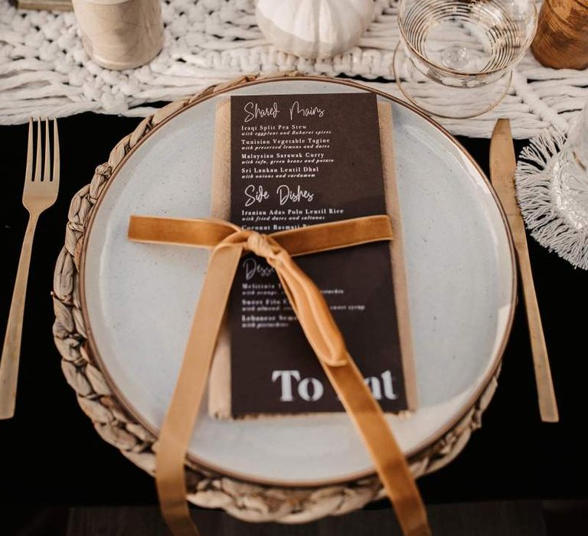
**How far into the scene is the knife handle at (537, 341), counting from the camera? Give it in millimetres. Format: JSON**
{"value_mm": 633}

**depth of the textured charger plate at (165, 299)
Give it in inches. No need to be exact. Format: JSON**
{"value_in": 24}

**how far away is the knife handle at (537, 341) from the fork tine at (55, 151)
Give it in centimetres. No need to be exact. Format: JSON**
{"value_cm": 37}

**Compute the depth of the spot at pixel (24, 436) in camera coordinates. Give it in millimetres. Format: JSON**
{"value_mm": 620}

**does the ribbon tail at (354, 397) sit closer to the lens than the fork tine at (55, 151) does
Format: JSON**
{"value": true}

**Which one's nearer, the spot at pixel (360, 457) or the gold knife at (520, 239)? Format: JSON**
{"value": "spot at pixel (360, 457)"}

